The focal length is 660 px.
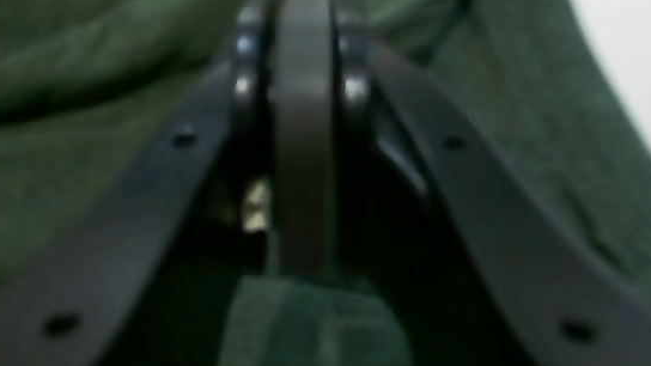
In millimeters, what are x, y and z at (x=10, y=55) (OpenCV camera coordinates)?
(-95, -38, 192)

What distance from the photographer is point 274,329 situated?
0.597 feet

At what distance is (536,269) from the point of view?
6.6cm

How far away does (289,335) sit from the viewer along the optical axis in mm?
182

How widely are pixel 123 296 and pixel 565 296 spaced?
40 mm

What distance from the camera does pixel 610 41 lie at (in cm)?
20.0

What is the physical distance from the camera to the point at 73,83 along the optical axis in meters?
0.190

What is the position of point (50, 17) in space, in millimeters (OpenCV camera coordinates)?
(-84, -51, 194)

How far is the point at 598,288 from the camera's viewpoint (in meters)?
0.064

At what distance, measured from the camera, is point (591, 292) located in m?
0.063

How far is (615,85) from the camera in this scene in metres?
0.200

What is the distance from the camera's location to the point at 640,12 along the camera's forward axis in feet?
0.655

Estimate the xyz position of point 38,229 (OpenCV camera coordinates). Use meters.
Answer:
(-0.079, 0.012, 0.182)

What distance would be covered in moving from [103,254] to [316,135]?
33 millimetres

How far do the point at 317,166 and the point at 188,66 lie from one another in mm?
117

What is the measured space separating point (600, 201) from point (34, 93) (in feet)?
0.555
